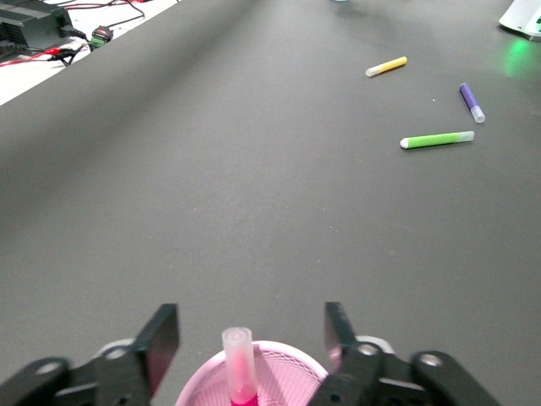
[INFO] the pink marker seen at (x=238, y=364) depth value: 176 mm
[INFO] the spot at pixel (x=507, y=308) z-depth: 319 mm
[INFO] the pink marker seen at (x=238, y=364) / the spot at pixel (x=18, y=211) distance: 325 mm
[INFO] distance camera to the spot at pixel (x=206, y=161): 440 mm
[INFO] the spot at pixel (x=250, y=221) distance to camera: 373 mm
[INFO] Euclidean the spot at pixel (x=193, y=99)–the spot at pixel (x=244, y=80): 117 mm
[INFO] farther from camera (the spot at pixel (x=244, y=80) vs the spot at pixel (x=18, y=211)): the spot at pixel (x=244, y=80)
